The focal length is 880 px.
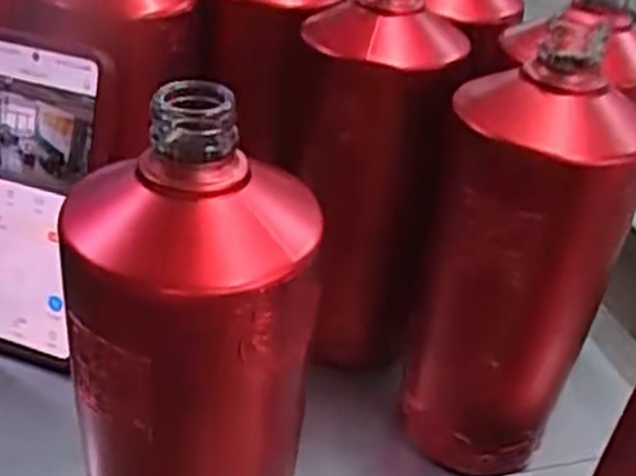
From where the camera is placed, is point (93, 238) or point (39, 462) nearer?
point (93, 238)

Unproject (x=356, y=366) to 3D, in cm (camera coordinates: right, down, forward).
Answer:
(2.1, 7.2, 48.8)

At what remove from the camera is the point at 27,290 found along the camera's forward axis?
45.8 cm

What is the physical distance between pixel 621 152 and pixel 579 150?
1.7 centimetres

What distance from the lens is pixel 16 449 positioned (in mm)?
417

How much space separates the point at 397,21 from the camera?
424 mm

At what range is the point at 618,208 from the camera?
0.354 meters

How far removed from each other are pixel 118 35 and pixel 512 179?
22.5 centimetres

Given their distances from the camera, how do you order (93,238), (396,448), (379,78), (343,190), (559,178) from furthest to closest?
(396,448), (343,190), (379,78), (559,178), (93,238)

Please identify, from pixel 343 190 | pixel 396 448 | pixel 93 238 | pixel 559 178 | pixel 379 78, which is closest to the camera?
pixel 93 238

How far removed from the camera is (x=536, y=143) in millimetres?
354

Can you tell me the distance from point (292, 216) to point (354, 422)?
248 millimetres

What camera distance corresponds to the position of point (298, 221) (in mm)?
272

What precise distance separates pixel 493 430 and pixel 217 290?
22.1 cm

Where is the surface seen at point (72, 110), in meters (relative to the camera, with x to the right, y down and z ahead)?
(-0.120, -0.063, 0.430)

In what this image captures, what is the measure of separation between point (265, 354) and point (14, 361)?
25.4 cm

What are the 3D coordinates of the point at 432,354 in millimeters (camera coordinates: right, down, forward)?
(53, 54, 409)

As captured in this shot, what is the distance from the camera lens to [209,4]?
18.66 inches

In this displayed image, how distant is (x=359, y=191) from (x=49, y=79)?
0.163 metres

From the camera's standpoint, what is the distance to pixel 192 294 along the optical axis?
0.796 ft

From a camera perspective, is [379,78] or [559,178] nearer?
[559,178]

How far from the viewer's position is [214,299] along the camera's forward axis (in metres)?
0.245
